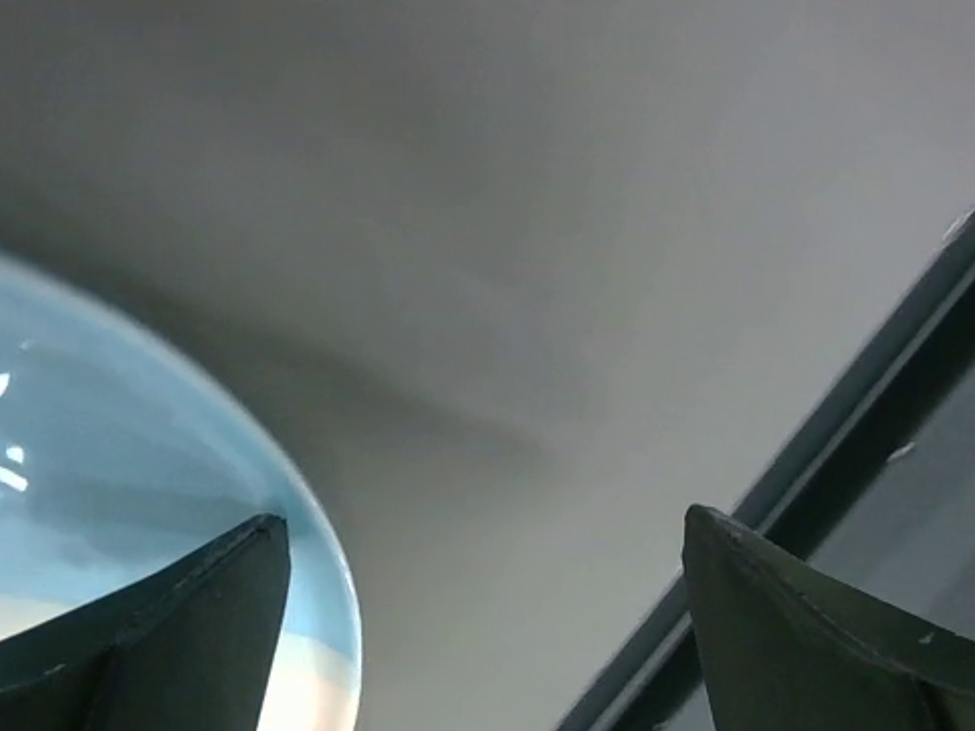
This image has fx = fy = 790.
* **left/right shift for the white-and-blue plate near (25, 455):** Left 7.6 cm.
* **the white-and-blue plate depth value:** 13.0 cm.
